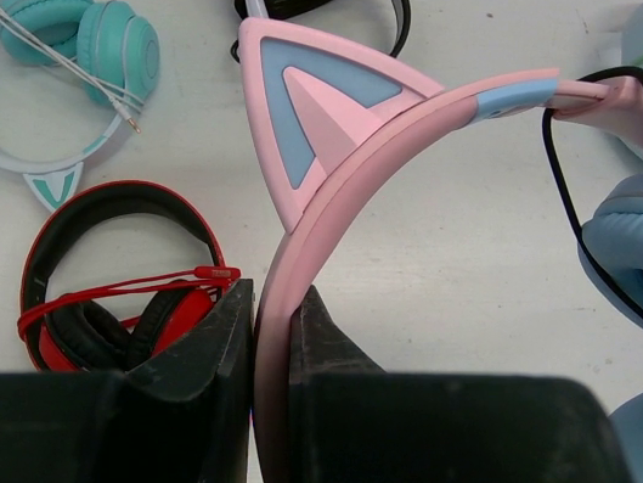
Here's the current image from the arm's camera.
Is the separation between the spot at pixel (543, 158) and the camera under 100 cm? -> yep
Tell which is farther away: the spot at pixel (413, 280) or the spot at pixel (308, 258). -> the spot at pixel (413, 280)
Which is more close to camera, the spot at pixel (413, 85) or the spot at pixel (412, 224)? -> the spot at pixel (413, 85)
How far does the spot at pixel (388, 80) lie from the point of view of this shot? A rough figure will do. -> 12 cm
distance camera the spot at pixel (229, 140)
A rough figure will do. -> 46 cm
